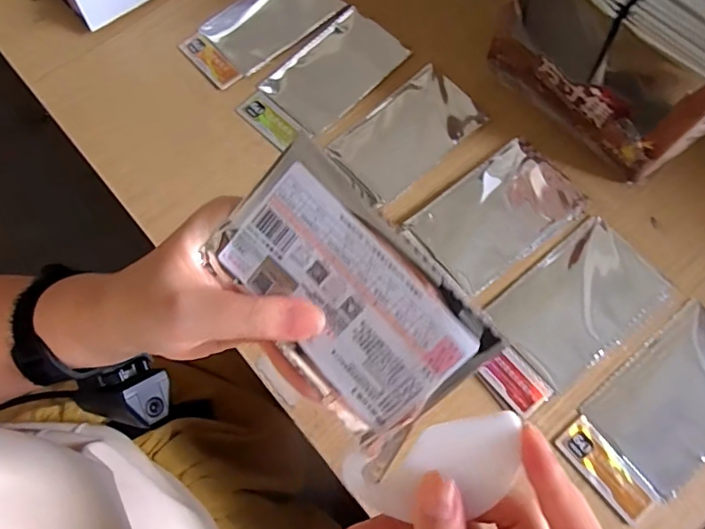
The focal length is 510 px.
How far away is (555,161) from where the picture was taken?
407 mm

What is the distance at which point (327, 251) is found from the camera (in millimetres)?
210

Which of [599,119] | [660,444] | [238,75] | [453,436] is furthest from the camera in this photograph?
[238,75]

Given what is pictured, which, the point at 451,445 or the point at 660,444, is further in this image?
the point at 660,444

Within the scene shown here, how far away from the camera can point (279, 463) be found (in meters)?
0.554

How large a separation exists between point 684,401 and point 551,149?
0.205m

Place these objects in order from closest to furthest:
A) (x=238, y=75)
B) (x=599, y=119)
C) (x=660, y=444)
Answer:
(x=660, y=444), (x=599, y=119), (x=238, y=75)

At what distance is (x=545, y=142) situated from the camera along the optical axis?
41.4 centimetres

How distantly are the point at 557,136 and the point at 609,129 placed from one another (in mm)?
46

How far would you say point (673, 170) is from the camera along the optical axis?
0.406 m

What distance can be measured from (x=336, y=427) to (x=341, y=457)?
0.019m

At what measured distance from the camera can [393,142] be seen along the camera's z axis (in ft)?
1.371

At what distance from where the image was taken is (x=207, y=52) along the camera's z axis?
0.455m

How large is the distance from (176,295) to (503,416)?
0.138 m

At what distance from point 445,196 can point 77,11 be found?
0.363 meters

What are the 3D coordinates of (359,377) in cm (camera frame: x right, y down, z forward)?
(0.3, 4.6, 21.0)

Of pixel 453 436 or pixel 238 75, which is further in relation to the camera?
pixel 238 75

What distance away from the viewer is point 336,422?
346 mm

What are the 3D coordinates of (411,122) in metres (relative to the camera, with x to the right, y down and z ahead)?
(0.049, -0.119, 0.432)

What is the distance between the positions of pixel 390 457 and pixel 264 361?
0.174m

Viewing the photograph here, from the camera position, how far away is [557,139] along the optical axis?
41.6 cm

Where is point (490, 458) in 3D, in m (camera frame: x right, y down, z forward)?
(0.052, 0.073, 0.194)

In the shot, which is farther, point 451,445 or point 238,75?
point 238,75
